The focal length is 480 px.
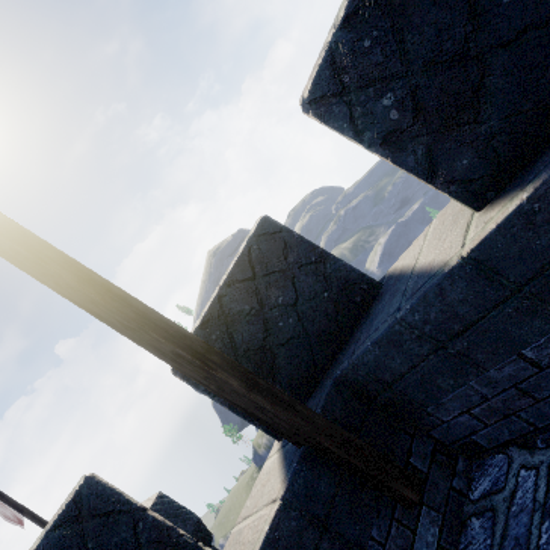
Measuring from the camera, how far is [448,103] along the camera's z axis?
7.00 ft

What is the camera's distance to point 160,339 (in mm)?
2761

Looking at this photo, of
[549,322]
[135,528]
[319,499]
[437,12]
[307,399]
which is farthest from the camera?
[307,399]

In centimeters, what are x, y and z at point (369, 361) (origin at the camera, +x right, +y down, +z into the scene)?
(54, 53, 291)

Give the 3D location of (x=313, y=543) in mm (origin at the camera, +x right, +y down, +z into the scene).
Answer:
(196, 1421, 2471)

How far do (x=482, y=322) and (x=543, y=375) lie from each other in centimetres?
42

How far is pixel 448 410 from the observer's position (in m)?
2.92

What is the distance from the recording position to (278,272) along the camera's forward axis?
3.46 meters

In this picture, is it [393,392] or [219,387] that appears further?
[393,392]

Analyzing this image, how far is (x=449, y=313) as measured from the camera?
2446 mm

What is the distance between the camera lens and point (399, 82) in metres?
2.15

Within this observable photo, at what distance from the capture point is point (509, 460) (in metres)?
2.84

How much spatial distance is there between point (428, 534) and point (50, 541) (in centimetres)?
207

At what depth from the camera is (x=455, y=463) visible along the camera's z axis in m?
3.10

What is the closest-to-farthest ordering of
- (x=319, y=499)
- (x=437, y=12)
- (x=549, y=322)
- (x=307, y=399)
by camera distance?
(x=437, y=12)
(x=549, y=322)
(x=319, y=499)
(x=307, y=399)

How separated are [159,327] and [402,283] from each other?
4.80 ft

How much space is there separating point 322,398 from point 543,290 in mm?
1421

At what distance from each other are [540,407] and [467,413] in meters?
0.38

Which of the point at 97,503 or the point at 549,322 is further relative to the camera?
the point at 97,503

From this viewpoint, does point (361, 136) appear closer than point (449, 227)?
Yes

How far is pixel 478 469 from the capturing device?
305 cm

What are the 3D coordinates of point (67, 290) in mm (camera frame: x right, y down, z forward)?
(-1269, 104, 2818)

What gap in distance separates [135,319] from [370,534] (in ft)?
5.86
